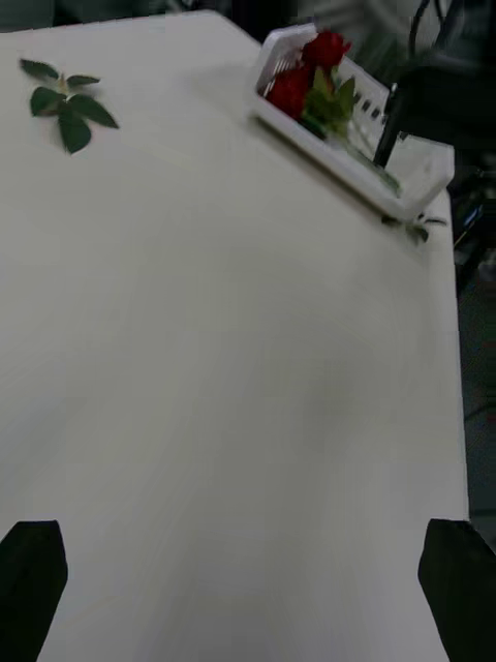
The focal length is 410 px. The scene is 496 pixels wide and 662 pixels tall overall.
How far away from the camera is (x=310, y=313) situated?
18.42 inches

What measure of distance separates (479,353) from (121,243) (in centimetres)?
230.6

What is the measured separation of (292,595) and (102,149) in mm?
474

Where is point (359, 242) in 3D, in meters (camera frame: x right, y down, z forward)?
(0.175, -0.138, 0.626)

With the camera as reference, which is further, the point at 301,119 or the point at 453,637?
the point at 301,119

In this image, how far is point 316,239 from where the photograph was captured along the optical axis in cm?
57.2

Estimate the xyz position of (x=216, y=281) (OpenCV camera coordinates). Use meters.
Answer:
(-0.030, -0.052, 0.424)

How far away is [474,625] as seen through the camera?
8.3 cm

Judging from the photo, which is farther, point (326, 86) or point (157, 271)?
point (326, 86)

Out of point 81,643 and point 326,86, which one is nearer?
point 81,643

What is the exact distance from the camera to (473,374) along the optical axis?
205.8cm

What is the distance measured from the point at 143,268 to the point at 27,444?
0.190m

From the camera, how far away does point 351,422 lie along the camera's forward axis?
0.400 meters

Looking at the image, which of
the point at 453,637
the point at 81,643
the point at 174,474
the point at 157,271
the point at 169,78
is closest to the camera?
the point at 453,637

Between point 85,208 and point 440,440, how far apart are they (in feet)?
1.474

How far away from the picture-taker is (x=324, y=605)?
0.937 feet

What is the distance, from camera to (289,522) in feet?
1.015

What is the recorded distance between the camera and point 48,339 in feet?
0.991

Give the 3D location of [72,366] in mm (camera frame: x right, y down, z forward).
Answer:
(-128, 26, 299)

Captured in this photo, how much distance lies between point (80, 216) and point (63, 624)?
1.059ft

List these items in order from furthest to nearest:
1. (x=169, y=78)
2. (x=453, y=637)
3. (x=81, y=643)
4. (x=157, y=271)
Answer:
(x=169, y=78), (x=157, y=271), (x=81, y=643), (x=453, y=637)

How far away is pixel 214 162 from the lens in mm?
558

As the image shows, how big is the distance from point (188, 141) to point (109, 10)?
2.168 m
